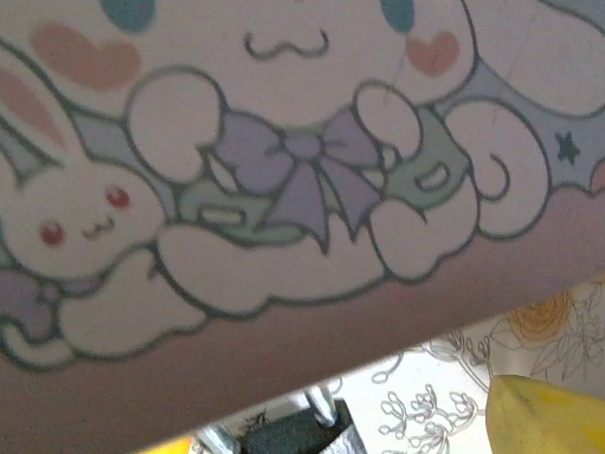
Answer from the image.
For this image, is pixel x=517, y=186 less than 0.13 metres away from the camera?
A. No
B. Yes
B
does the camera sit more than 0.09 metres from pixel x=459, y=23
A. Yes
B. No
B
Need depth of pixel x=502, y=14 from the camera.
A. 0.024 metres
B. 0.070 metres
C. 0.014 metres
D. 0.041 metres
B
